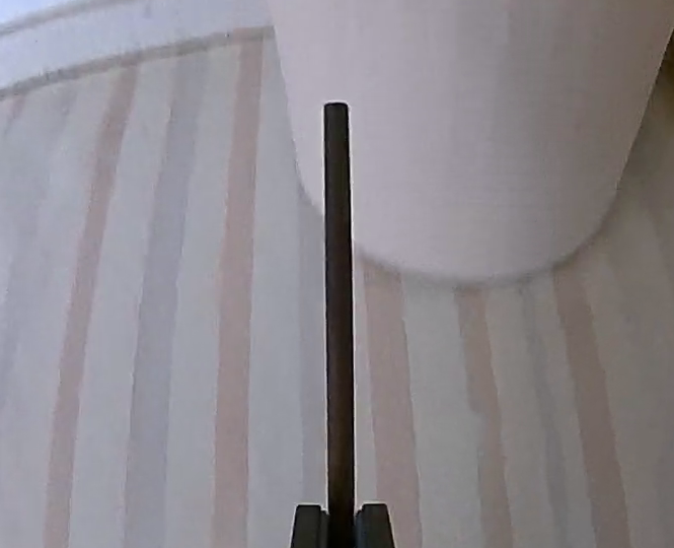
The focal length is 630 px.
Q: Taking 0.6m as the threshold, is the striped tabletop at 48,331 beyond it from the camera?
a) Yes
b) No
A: b)
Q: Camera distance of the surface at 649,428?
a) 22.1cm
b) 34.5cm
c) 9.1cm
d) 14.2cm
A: a)
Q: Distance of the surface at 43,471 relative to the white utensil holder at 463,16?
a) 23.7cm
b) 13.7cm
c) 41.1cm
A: a)
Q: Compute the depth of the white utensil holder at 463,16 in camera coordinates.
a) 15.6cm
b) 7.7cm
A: a)
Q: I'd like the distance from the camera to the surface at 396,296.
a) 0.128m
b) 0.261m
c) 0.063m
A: b)
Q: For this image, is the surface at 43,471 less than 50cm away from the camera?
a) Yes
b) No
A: a)
